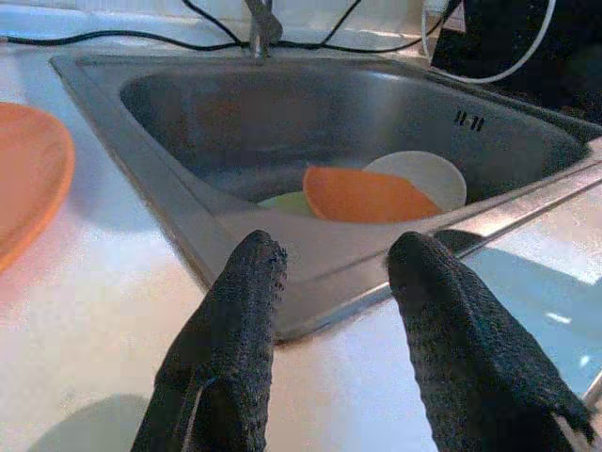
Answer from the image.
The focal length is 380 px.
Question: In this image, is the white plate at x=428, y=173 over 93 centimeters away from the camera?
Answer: no

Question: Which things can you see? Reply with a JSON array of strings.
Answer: ["sink", "faucet base", "countertop", "orange plate on the counter", "orange dish in the sink", "white dish in the sink", "green dish in the sink", "black cable", "white cable", "gripper fingers"]

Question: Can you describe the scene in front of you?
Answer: A grey metal sink is set into a white countertop, with orange, white and green dishes inside it. An orange plate sits on the counter to the left, and cables run along the back behind the sink. My two dark gripper fingers are in the foreground.

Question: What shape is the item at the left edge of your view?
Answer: It is round, with a curved rim.

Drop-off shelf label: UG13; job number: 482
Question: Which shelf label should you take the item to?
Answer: Shelf UG13

